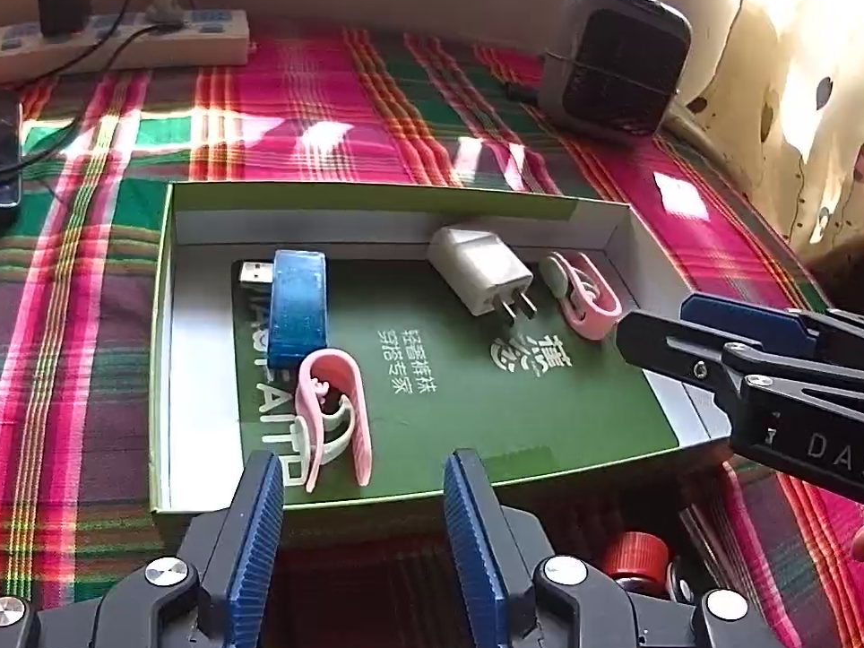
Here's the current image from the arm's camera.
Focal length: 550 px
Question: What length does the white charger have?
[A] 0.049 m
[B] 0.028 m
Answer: [A] 0.049 m

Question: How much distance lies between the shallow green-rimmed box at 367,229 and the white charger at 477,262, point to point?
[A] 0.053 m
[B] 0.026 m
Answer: [A] 0.053 m

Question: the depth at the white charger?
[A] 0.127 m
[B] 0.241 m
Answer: [B] 0.241 m

